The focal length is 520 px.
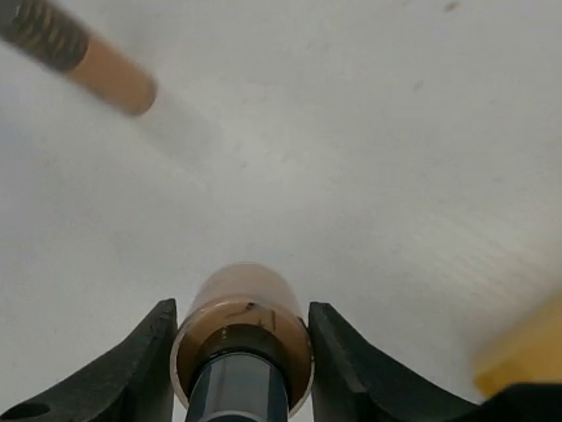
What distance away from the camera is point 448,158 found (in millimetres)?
277

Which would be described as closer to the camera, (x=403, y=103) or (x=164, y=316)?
(x=164, y=316)

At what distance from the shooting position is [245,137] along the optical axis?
30.8 cm

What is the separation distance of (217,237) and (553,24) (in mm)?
211

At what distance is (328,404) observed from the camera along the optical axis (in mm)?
97

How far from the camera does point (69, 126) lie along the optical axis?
1.120ft

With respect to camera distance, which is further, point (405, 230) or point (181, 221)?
point (181, 221)

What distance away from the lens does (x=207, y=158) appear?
0.312 metres

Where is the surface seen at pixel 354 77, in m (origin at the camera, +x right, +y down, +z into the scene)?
(0.041, -0.075, 0.297)

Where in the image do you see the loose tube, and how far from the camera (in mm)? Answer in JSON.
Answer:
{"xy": [66, 41], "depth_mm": 255}

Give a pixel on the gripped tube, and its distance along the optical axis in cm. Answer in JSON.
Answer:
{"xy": [239, 367], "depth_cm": 10.7}

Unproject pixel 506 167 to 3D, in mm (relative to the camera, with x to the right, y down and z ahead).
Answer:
(114, -22, 269)

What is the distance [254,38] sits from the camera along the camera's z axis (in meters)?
0.317

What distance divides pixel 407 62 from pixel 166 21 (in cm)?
15.6

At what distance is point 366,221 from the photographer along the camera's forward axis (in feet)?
0.925

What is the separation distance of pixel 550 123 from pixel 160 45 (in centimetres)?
23.2

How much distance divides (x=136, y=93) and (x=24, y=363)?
0.191 metres

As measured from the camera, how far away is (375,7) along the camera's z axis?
0.301 meters

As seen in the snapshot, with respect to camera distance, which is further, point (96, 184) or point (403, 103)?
point (96, 184)
